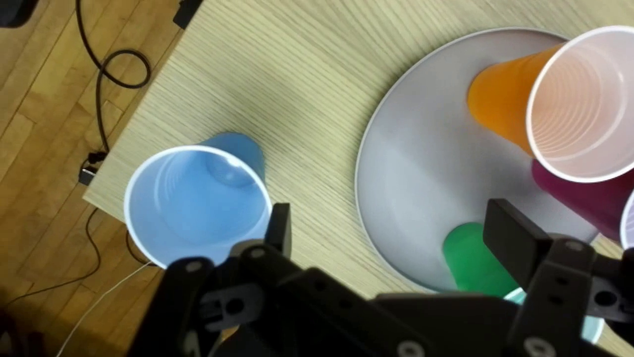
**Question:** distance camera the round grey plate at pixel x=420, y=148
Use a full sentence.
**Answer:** From the lens, the round grey plate at pixel x=420, y=148 is about 34.0 cm away.

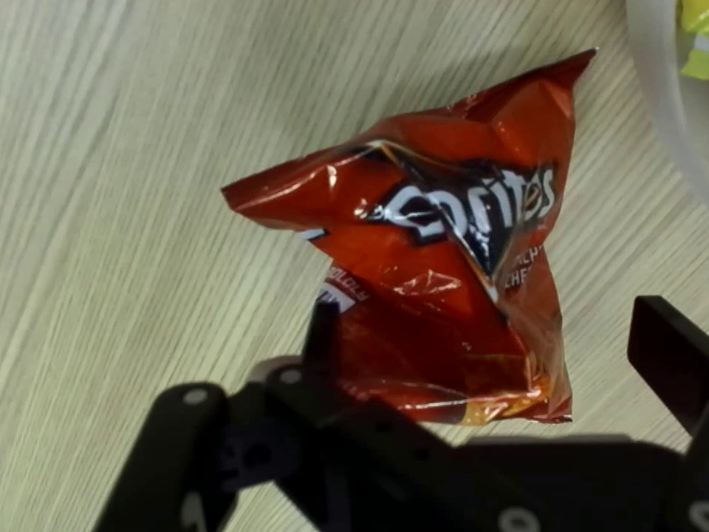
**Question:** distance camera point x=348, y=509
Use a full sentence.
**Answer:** From the lens, point x=348, y=509 is about 10.2 cm away.

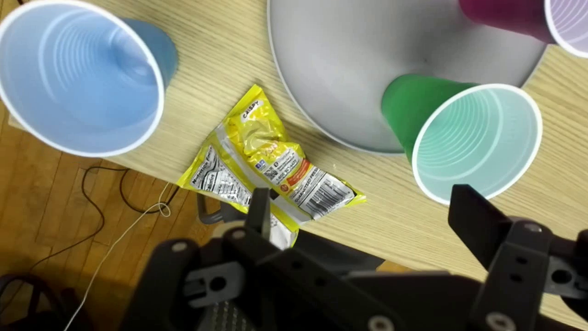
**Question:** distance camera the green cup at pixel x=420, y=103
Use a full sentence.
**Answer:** From the lens, the green cup at pixel x=420, y=103 is about 24.4 cm away.

